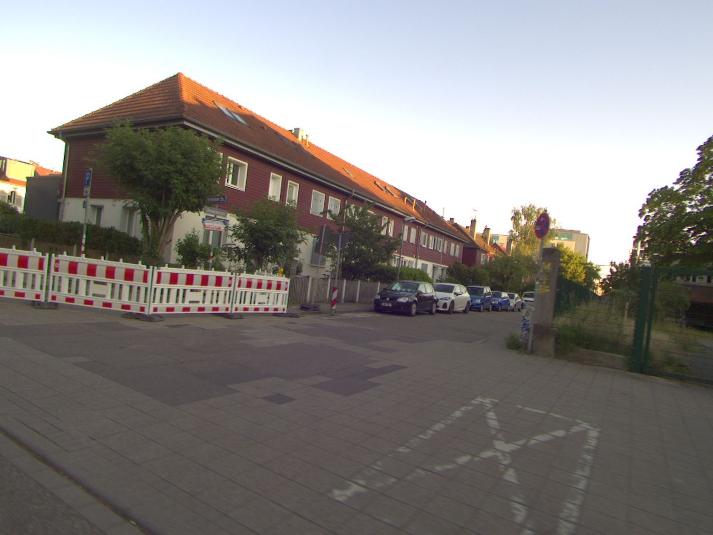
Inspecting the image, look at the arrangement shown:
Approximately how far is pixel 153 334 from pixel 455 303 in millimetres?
17313

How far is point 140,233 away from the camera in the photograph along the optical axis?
693 inches

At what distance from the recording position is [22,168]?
45826 mm

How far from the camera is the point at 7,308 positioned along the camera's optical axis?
868cm

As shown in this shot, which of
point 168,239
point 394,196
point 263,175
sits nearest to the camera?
point 168,239

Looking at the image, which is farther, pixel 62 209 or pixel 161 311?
pixel 62 209

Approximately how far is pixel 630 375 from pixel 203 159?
1230 cm

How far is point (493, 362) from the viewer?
8.69 metres

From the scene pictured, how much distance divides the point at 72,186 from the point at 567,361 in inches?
846

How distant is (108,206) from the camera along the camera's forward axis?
18.9 meters

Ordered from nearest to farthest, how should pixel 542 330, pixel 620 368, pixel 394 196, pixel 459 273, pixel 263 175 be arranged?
pixel 620 368
pixel 542 330
pixel 263 175
pixel 394 196
pixel 459 273

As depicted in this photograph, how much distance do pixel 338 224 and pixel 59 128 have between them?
44.8 ft

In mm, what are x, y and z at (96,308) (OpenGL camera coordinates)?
(-5643, -859, -9582)

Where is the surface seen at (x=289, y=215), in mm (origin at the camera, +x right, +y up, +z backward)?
(-2389, 1790, -15740)

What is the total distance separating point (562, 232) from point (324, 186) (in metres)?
46.1

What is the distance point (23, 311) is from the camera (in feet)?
27.8

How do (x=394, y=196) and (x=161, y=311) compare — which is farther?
(x=394, y=196)

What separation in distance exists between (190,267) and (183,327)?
490 cm

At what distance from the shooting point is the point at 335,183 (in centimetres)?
2393

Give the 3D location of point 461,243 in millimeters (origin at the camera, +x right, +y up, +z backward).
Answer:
(10656, 2292, -44568)

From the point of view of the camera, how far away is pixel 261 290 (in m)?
12.0

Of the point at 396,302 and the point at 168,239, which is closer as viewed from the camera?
the point at 168,239

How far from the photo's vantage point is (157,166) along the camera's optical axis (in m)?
13.4
